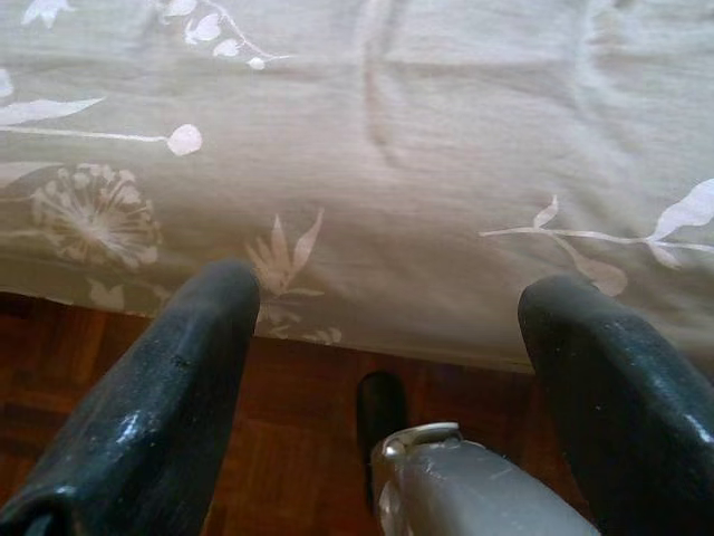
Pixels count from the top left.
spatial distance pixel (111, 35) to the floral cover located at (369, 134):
17.8 cm.
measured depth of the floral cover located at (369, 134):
26.1 cm.
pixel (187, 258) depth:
28.1 cm.
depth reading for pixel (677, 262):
24.1 cm.
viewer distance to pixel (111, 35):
28.1 cm.
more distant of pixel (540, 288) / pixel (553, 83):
Pixel (553, 83).
